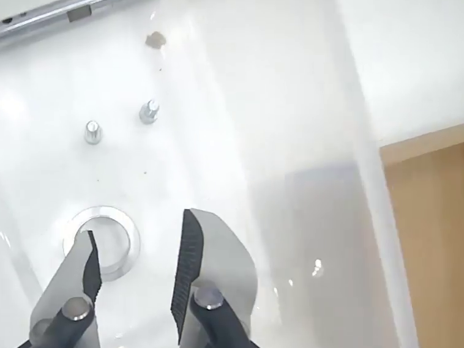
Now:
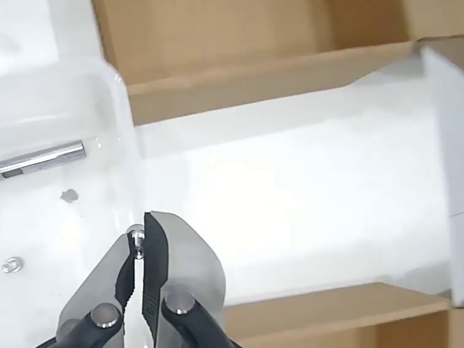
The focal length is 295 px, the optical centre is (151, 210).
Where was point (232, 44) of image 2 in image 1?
out of view
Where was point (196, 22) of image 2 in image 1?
out of view
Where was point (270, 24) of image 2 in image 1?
out of view
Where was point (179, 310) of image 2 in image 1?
on the gripper
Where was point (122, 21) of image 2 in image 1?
out of view
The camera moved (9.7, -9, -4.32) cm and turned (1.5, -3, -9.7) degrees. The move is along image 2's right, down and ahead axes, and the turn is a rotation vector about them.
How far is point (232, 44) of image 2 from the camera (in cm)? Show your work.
Match in image 1: out of view, so can't triangulate
Depth by eye ≈ 25.1 cm
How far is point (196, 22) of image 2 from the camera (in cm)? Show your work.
Match in image 1: out of view, so can't triangulate
Depth by eye ≈ 24.6 cm
